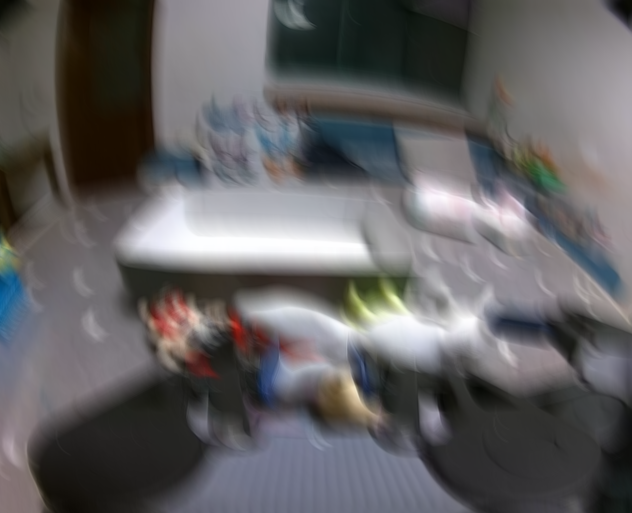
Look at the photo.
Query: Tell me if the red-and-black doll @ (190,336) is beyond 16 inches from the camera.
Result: no
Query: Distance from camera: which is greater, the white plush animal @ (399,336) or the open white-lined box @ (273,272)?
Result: the open white-lined box
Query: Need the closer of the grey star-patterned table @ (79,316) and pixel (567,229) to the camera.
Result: the grey star-patterned table @ (79,316)
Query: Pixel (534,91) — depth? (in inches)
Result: 60.8 inches
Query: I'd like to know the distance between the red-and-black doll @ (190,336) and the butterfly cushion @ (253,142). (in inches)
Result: 61.5 inches
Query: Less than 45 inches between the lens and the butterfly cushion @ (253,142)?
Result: no
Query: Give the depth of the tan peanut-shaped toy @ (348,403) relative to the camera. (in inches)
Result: 7.0 inches
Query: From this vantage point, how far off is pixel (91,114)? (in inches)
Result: 60.6 inches
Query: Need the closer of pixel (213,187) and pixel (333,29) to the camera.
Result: pixel (213,187)
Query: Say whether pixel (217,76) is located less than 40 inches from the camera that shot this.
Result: no
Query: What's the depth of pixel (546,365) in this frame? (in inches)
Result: 9.6 inches
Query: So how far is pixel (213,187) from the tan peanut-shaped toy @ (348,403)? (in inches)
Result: 13.2 inches
